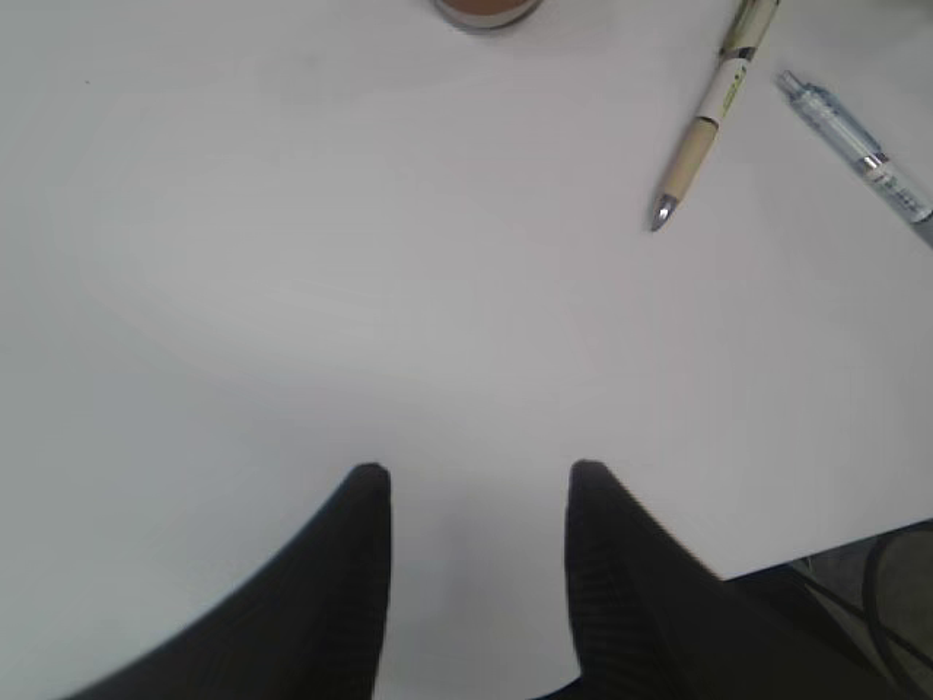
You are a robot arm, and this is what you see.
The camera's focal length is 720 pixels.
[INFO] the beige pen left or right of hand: right
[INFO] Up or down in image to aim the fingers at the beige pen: up
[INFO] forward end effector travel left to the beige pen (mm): 254
